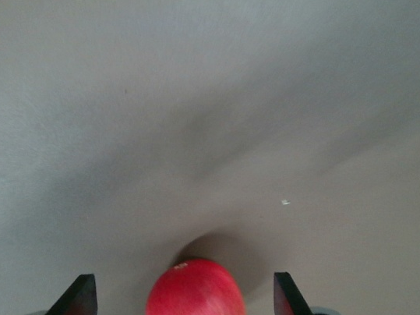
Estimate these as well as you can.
(1) Is the camera closer to the point at (118, 306) than to the point at (159, 71)? (yes/no)
Solution: No
(2) Estimate the real-world distance between the point at (168, 23) and the point at (169, 19). Measure in millimeters. A rough figure will do.
Solution: 3 mm
(3) Distance of the point at (170, 185) relative to the pomegranate seen at (195, 308)? Measure in millimeters. A rough figure will do.
Solution: 96 mm
(4) Work out which of the point at (96, 233) and the point at (169, 19) is closer to the camera.
Solution: The point at (169, 19)
